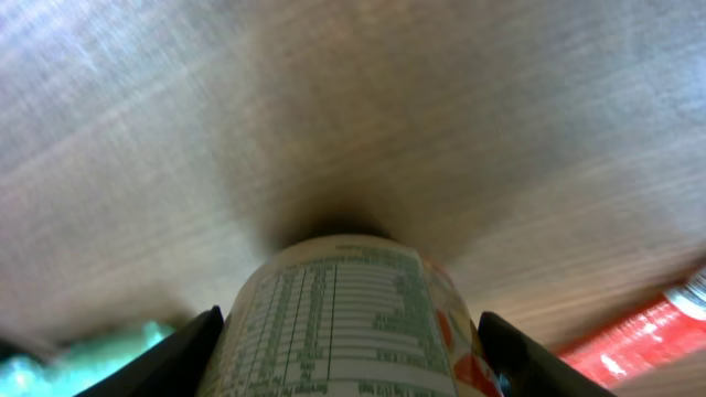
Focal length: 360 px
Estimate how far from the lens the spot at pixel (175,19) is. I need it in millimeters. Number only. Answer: 66
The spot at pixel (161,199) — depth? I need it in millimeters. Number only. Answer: 95
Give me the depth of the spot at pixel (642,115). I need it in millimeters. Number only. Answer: 79
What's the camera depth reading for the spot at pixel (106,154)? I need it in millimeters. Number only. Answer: 86
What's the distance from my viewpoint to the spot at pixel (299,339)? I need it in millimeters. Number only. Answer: 63
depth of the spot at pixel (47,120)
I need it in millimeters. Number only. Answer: 80
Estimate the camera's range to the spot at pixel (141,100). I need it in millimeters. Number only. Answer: 77
